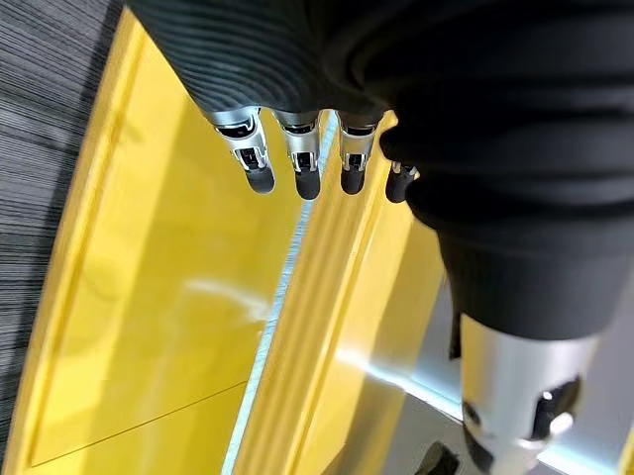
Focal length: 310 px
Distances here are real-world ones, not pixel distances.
### What's the distance between the spot at <173, 94> and the spot at <126, 162>?
106 mm

### Measure the spot at <228, 67> to the spot at <353, 156>, straight line.
79 mm

### Say the depth of the spot at <395, 154>.
63 mm

### What's the depth to the spot at <353, 156>?
146 mm

### Which sits closer to the camera, the spot at <222, 254> or the spot at <173, 94>, in this frame?
The spot at <173, 94>

### Please report the distance between the lens and the spot at <228, 67>.
77 mm

### How much distance separates the camera from the spot at <126, 162>?
363 mm

### What distance separates the spot at <7, 306> from the camera?
425 mm

